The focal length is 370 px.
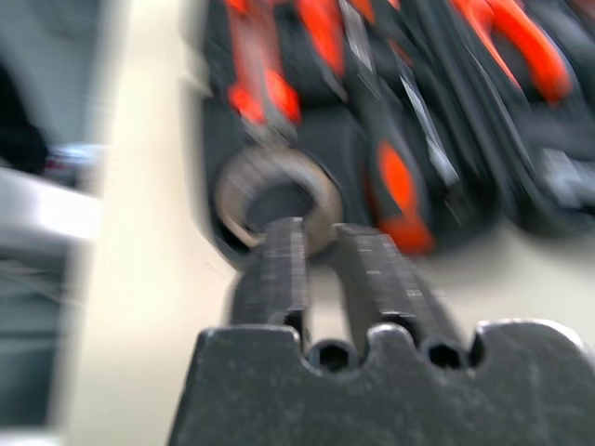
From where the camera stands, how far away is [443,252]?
16.0 centimetres

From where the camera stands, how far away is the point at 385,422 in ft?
0.14

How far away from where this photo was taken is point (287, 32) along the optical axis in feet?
0.71

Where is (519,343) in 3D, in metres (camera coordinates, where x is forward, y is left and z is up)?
(0.052, -0.033, -0.018)

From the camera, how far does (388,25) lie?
0.22 meters

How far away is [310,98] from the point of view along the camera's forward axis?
0.643 feet

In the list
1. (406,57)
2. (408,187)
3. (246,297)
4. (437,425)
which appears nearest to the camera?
(437,425)

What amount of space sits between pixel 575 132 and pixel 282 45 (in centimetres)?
16.3

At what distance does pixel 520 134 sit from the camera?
184mm

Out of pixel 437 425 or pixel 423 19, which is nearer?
pixel 437 425

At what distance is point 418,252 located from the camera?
160 millimetres

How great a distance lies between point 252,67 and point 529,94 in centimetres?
15.3

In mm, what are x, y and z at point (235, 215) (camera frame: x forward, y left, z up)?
(160, 24, 2)

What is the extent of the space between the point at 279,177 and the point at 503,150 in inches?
4.20

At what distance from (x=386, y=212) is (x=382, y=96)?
72 mm

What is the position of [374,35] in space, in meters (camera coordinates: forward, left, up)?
(0.219, -0.050, 0.110)

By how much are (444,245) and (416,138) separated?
0.06 m

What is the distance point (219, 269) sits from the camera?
0.16 m

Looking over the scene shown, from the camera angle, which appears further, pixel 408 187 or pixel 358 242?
pixel 408 187

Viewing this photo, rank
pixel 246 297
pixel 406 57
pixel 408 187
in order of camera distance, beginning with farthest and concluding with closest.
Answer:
pixel 406 57, pixel 408 187, pixel 246 297

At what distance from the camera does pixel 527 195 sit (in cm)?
16.6

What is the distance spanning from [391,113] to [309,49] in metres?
0.06

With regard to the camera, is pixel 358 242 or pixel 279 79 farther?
pixel 279 79
